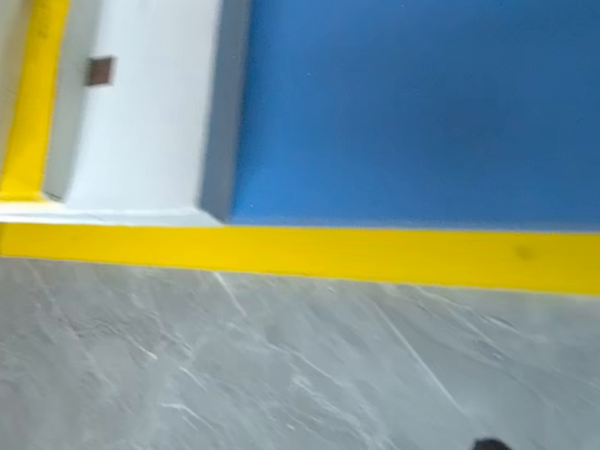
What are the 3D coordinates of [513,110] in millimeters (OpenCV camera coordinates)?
(64, -35, 186)

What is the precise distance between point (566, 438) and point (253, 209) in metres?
0.19

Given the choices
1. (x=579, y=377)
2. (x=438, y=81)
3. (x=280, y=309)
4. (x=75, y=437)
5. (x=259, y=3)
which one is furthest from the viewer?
(x=75, y=437)

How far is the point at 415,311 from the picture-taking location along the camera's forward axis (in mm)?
323

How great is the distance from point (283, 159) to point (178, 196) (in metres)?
0.04

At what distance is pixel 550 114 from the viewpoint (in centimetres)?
18.2

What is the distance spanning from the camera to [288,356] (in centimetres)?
33.9

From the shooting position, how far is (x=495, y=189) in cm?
18.3

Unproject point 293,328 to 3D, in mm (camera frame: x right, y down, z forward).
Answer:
(-8, 55, 341)

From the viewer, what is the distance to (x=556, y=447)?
293 millimetres

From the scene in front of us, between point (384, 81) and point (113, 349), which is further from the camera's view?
point (113, 349)

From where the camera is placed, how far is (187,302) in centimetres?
36.7

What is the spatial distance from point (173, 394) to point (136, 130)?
0.21 m

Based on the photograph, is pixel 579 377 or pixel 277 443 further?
pixel 277 443

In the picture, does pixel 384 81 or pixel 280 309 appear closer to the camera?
pixel 384 81

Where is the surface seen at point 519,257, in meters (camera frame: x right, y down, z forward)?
(0.104, 0.012, 0.303)

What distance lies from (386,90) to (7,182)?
148 millimetres

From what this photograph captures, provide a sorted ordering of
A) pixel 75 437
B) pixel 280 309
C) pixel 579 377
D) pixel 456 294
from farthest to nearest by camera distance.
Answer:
pixel 75 437, pixel 280 309, pixel 456 294, pixel 579 377

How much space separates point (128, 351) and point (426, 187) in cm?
26.0

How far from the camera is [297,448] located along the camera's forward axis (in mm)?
326

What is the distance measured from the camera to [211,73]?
0.19 meters

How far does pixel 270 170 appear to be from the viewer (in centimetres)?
20.6

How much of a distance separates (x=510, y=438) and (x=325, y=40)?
20.1 cm
